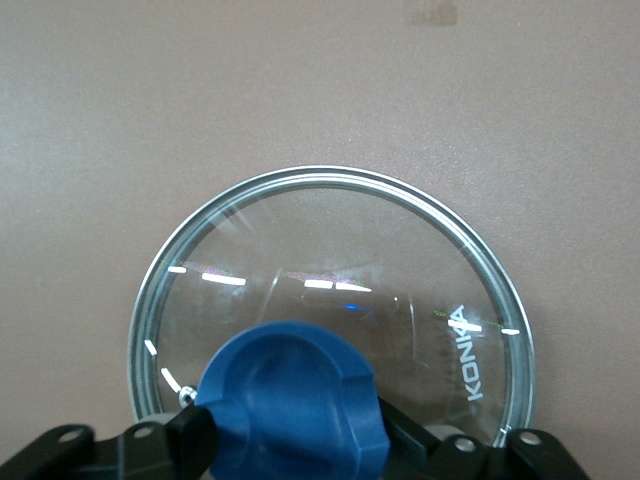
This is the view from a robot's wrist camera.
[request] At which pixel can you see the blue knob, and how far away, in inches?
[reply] (x=288, y=402), 5 inches
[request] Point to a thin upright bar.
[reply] not in view
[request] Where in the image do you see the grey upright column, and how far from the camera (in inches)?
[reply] not in frame
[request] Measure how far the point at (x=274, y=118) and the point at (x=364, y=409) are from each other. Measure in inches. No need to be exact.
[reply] roughly 5 inches
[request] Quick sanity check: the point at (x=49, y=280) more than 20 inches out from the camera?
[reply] no
